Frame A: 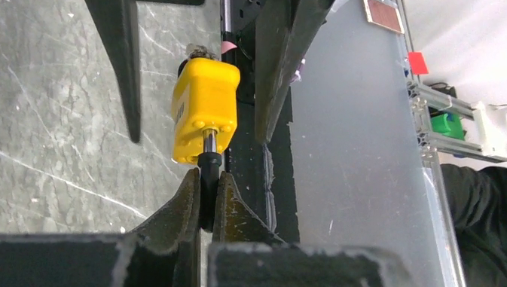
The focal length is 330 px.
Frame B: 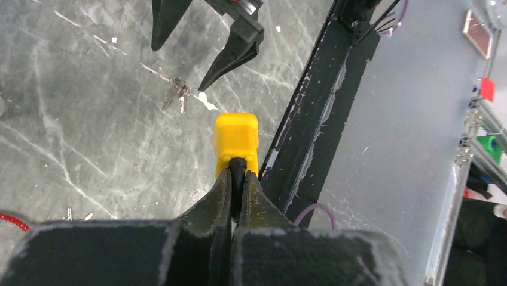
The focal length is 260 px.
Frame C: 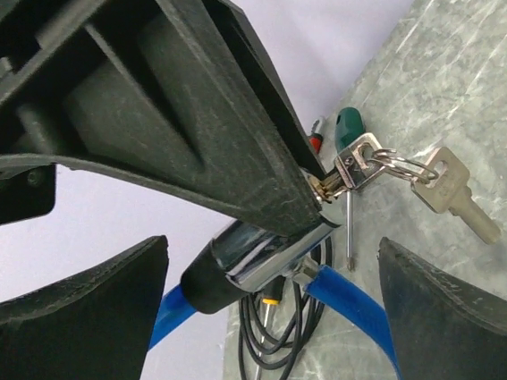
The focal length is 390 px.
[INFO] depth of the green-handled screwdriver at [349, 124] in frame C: 36 centimeters
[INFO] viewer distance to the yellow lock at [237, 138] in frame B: 15 centimeters
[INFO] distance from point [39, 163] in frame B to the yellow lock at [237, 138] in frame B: 26 centimeters
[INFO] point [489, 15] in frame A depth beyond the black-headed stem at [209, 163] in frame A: 129 centimeters
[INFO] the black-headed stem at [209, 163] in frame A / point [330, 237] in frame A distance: 44 centimeters
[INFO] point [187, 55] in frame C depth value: 11 centimeters
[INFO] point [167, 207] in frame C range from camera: 64 centimeters
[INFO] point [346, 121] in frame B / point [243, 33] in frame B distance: 33 centimeters
